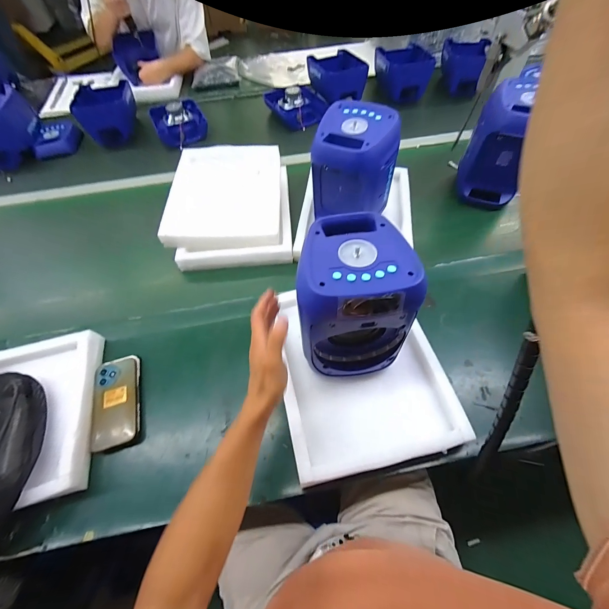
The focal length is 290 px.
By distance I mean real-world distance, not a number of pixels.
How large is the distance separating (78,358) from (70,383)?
0.05 m

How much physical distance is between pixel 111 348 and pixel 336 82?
1.22 metres

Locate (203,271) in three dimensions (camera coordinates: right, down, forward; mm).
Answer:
(-265, -85, 757)

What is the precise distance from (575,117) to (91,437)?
71.6 centimetres

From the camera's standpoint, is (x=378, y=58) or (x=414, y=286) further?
(x=378, y=58)

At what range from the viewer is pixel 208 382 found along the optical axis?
21.99 inches

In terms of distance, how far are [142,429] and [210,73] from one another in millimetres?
1482

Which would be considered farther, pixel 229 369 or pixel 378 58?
pixel 378 58

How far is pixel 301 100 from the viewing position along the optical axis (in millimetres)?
1124

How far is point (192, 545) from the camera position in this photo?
0.31m

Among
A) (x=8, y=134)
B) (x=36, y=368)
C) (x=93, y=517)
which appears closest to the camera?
(x=93, y=517)

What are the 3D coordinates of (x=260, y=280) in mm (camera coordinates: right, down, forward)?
(-128, -68, 839)

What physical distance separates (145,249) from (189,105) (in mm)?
676

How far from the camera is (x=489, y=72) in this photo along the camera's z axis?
302 mm

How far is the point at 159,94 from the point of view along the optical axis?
1.27m

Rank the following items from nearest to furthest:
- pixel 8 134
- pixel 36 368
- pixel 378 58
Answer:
pixel 36 368 → pixel 8 134 → pixel 378 58

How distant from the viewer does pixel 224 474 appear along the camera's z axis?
339 millimetres

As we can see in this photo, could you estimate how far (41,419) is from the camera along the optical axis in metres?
0.50

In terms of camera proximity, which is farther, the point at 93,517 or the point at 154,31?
the point at 154,31

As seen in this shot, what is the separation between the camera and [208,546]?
0.32 metres

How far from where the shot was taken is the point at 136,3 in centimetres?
125.5

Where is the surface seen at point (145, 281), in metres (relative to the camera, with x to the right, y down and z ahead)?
(-0.813, -0.117, 1.478)

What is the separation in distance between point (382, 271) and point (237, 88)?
1379mm
